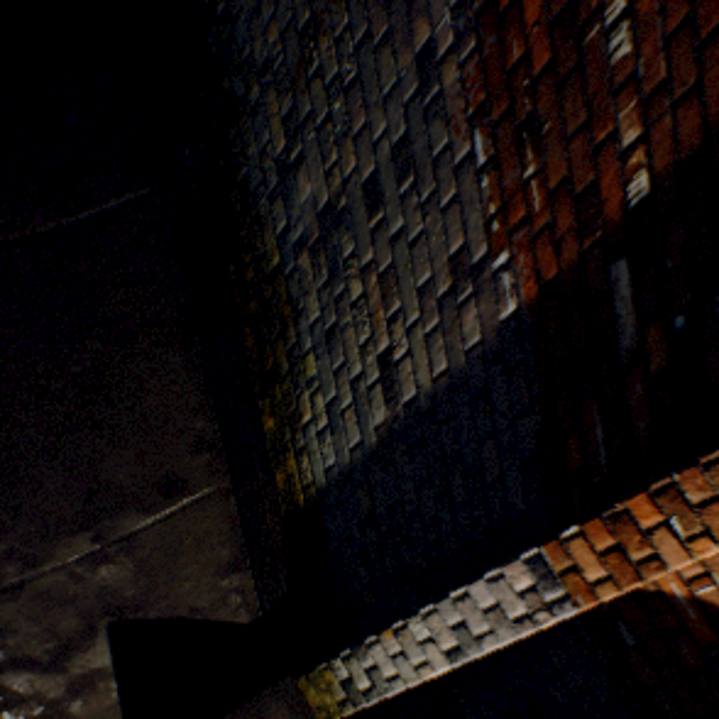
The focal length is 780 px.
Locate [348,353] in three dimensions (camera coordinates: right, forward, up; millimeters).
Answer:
(-56, 3413, 1)

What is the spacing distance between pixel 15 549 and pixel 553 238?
2466mm

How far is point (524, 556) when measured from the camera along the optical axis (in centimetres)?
276

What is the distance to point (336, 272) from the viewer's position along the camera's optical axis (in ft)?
11.1

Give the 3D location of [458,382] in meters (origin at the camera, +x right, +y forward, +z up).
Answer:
(0.37, 3.10, -0.11)

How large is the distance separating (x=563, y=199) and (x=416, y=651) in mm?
1796

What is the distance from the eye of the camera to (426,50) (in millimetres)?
3026

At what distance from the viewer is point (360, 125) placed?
10.6ft

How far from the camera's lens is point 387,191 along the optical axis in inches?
126

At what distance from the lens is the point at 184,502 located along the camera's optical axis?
367 centimetres

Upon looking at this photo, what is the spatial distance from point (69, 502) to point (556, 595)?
2.12 m

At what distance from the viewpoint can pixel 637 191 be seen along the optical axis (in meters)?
2.61

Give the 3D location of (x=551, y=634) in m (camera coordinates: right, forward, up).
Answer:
(0.75, 2.97, -1.08)

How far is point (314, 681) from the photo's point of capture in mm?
3511

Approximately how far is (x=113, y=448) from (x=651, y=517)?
2.32m

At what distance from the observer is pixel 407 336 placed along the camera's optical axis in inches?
127
